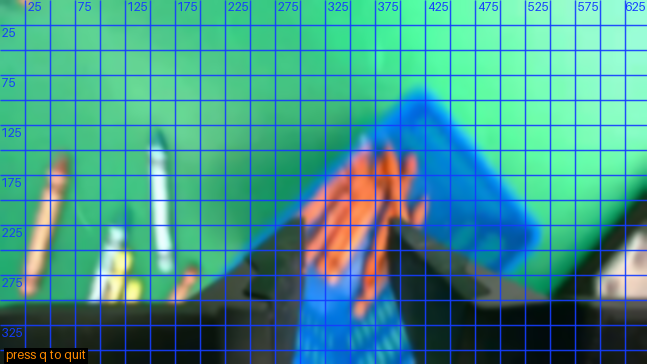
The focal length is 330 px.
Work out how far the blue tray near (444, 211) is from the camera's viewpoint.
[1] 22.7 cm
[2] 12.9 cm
[1]
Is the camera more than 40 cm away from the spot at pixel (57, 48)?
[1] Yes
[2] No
[2]
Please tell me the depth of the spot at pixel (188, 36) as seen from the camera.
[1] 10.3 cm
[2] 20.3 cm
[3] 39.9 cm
[2]
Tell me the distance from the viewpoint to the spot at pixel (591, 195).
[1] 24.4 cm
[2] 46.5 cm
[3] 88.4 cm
[1]
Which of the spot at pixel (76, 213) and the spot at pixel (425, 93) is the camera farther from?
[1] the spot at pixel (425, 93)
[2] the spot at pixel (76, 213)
[2]
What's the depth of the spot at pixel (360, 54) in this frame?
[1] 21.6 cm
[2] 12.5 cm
[1]
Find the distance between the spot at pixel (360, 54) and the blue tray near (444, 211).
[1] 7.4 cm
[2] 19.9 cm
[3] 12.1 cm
[3]
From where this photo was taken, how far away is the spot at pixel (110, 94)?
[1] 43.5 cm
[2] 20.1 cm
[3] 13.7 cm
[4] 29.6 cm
[2]
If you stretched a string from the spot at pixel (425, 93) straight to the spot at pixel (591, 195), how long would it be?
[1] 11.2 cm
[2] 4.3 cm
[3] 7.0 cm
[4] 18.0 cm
[4]
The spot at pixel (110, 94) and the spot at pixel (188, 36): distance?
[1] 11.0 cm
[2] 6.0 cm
[2]
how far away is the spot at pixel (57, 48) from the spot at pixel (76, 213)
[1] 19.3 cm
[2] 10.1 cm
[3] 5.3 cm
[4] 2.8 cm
[2]
